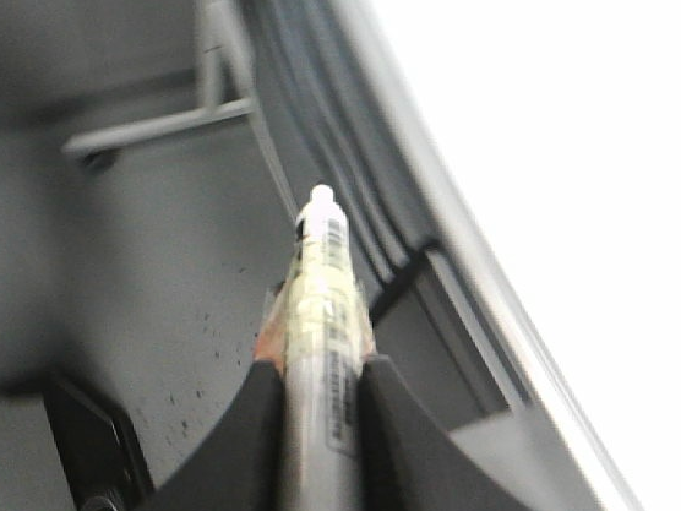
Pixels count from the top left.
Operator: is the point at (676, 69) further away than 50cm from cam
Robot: nope
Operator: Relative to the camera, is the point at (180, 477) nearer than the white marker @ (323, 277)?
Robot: yep
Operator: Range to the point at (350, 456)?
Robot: around 9.3cm
